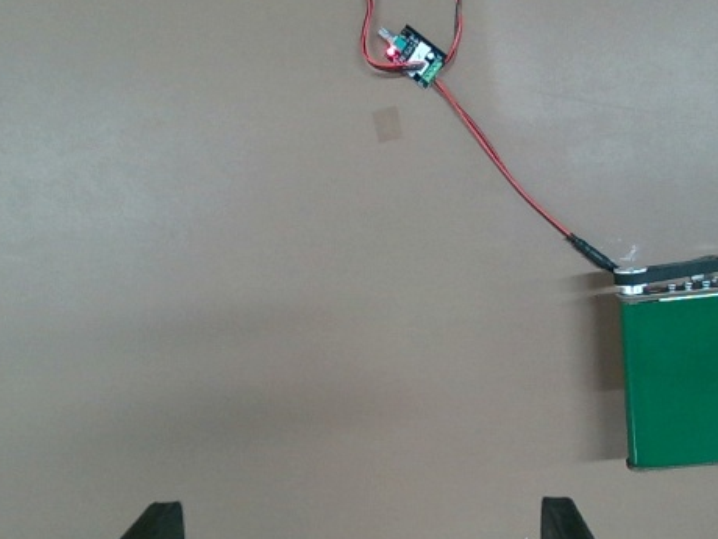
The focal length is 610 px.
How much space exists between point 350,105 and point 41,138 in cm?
30.4

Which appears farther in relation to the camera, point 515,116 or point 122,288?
point 122,288

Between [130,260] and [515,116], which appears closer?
[515,116]

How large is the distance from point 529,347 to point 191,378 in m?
0.340

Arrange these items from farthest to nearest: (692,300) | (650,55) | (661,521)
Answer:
(661,521)
(650,55)
(692,300)

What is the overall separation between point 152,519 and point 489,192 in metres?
0.475

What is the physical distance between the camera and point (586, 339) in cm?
56.9

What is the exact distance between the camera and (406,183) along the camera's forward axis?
573 mm

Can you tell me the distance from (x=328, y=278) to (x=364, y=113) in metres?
0.160

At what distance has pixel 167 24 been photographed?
58.3 cm

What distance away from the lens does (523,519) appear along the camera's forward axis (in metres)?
0.596

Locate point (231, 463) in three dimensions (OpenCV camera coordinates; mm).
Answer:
(-130, 199, 627)

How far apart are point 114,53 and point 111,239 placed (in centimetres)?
17.6

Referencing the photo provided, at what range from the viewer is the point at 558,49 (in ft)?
1.775

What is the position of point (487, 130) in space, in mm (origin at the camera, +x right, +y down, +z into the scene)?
(120, -129, 557)

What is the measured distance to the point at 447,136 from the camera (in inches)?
22.16

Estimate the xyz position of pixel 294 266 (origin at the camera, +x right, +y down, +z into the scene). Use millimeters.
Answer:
(-62, -3, 595)

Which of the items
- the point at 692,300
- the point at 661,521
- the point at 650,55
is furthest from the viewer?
the point at 661,521

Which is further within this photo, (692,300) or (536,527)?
(536,527)

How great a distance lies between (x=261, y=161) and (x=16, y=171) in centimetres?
24.5

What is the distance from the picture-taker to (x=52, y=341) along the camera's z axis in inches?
25.00

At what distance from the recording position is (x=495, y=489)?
1.957 feet

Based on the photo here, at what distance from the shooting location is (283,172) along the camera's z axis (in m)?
0.586
